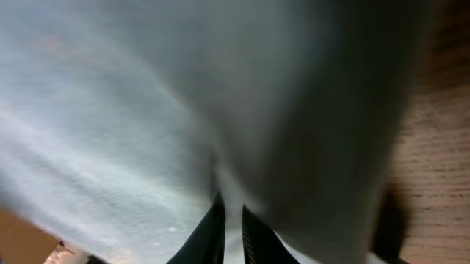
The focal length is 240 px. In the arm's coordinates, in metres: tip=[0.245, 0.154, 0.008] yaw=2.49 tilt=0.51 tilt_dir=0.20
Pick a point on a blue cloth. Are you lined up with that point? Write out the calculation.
Blue cloth: at (147, 110)
Where the gripper would land: (242, 193)
Offset right in the picture ≈ -0.040 m
Offset up in the picture ≈ 0.032 m
Picture right, in the arm's axes = (cos(yaw), sin(yaw)) = (cos(2.49), sin(2.49)) = (-0.795, 0.606)
Picture up, in the arm's axes = (-sin(yaw), cos(yaw)) = (-0.606, -0.795)
Move = offset right · picture right + offset up · picture up = -0.040 · (-0.795, 0.606) + 0.032 · (-0.606, -0.795) = (0.012, -0.050) m
Goal = tip + move = (0.245, 0.154) + (0.012, -0.050) = (0.257, 0.104) m
Distance to move = √(0.012² + (-0.050)²) = 0.051 m
Lined up (within 0.02 m)? 0.051 ≥ 0.02, so no
